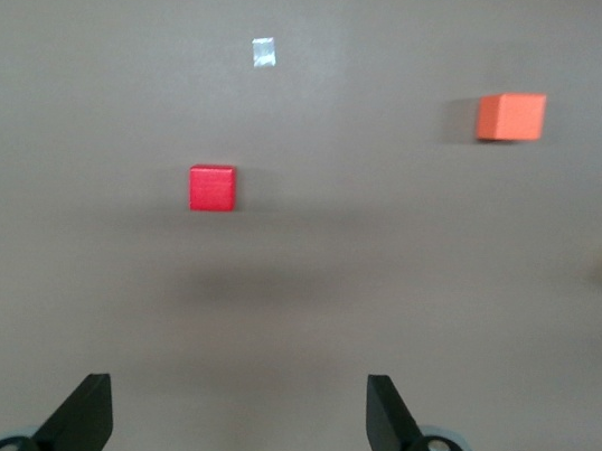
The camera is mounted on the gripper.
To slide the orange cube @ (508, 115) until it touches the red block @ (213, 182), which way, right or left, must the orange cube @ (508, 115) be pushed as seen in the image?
left

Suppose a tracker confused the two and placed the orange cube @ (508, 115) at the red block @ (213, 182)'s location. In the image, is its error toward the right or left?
left

